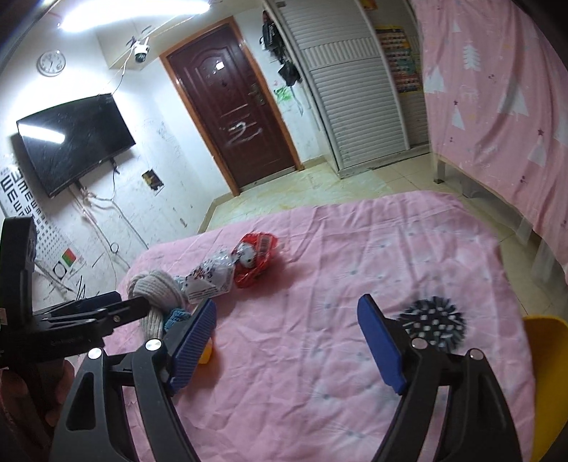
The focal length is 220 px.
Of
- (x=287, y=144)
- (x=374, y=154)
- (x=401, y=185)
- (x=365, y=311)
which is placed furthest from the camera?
(x=287, y=144)

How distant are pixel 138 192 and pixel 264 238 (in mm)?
1672

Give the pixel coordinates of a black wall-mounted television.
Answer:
(74, 141)

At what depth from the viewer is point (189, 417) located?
11.8 centimetres

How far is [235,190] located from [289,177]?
67.3 cm

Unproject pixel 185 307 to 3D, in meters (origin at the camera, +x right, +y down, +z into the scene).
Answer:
(-0.104, 0.079, 0.206)

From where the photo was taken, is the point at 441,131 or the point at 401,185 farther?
the point at 401,185

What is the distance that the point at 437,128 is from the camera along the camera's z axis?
1.123 metres

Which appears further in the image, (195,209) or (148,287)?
(195,209)

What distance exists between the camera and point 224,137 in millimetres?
2313

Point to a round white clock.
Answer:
[51,63]

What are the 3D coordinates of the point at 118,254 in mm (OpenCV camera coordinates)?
(-1015, 128, 1076)

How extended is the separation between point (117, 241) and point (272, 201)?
4.794 feet

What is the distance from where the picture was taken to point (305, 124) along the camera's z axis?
2.248m

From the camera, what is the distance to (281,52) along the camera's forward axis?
55.56 inches

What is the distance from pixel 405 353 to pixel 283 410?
0.318ft

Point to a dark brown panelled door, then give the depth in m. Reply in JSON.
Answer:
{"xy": [232, 119], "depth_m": 2.206}

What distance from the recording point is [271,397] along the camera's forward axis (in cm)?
12.1

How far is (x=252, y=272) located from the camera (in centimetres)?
20.5

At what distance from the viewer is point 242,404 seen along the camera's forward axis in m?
0.121
